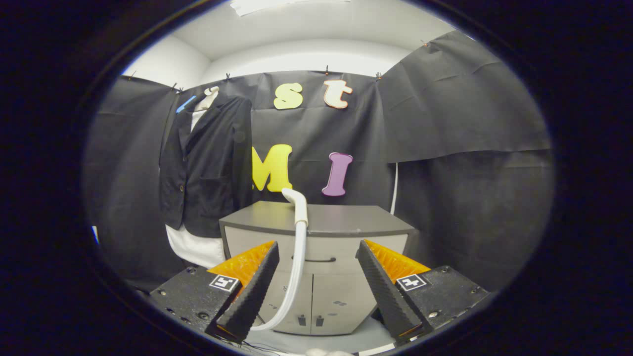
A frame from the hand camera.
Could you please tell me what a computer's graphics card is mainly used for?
Rendering images and video
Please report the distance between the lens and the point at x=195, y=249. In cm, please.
41.8 cm
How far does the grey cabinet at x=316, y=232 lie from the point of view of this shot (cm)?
36.9 cm
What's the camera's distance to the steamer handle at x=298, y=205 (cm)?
44.8 cm
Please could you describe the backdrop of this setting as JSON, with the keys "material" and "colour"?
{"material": "cloth-like sheets", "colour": "black"}
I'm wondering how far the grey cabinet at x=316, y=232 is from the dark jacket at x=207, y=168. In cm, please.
42.0 cm
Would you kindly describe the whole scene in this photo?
A two-fingered gripper with orange parts points towards a grey cabinet, with a white hose-like object curving up in front of it and resting its head on top. A dark jacket hangs to the left, and colourful letters are fixed to the black cloth behind the cabinet.
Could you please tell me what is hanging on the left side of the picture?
It is a dark jacket on a hanger.
